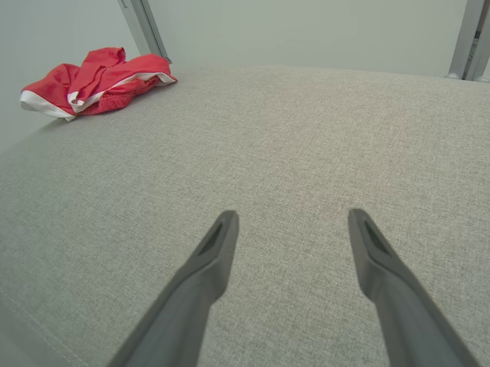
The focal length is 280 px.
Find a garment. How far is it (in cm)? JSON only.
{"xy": [94, 88], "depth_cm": 40.6}
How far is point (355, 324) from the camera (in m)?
0.164
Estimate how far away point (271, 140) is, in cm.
29.5
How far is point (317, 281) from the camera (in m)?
0.183
